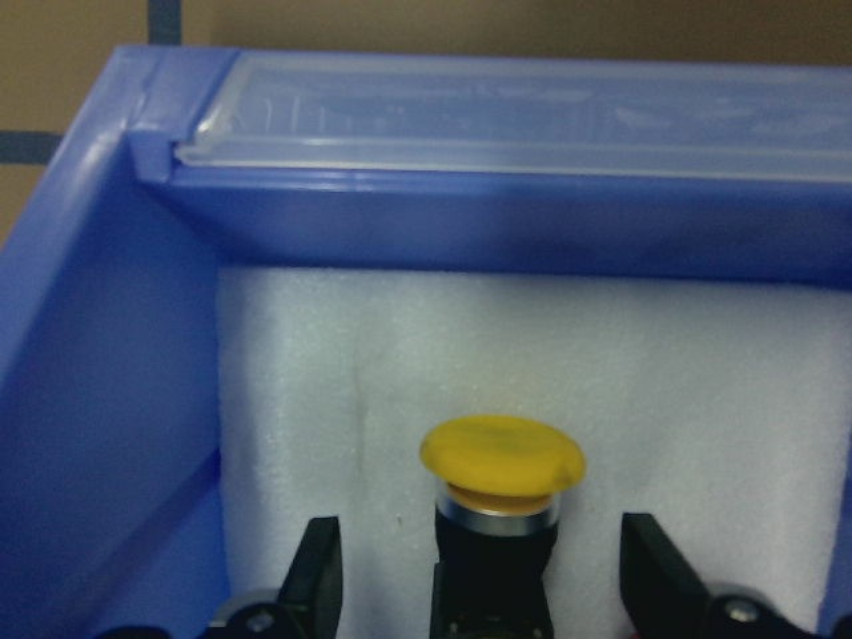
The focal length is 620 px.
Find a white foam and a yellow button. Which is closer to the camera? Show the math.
White foam: pixel (702, 396), depth ≈ 17.7 cm
Yellow button: pixel (503, 455), depth ≈ 14.9 cm
Comparison: 14.9 < 17.7
Answer: yellow button
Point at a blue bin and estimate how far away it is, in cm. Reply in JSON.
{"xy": [203, 160], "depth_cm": 12.1}
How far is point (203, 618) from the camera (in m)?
0.173
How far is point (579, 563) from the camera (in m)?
0.189
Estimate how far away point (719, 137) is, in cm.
12.6
